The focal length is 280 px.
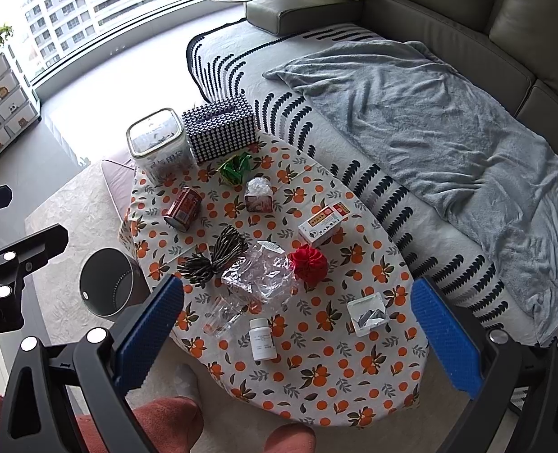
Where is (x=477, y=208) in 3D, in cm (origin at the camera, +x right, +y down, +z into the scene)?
(53.2, -3.6, 61.0)

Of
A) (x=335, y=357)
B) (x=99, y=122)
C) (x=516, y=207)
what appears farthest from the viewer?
(x=99, y=122)

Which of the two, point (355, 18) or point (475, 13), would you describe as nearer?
point (475, 13)

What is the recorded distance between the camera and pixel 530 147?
689 mm

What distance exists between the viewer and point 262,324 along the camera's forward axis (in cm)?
51.8

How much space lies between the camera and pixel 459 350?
0.245ft

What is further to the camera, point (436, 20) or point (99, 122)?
point (99, 122)

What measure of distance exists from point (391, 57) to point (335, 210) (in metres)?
0.740

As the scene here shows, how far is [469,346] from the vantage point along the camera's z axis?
0.069 metres

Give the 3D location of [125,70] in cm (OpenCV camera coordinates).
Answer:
(-132.7, -127.0, 180.3)

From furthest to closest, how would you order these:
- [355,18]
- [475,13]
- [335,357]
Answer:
[355,18] > [475,13] > [335,357]

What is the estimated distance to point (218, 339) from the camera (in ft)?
1.768

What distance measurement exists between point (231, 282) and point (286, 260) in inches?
4.59

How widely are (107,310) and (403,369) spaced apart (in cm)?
92.8

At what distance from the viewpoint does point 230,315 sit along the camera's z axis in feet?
1.840

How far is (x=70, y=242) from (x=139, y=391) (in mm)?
767

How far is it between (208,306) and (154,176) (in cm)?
36.8

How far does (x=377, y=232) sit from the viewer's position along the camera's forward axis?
63.4 cm

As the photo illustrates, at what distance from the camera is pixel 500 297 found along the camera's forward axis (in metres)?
0.519

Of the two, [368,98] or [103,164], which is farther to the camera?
[103,164]

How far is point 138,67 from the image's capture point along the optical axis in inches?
71.10

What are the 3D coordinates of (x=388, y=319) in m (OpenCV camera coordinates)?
(0.221, 0.196, 0.516)

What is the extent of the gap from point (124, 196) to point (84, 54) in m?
1.938
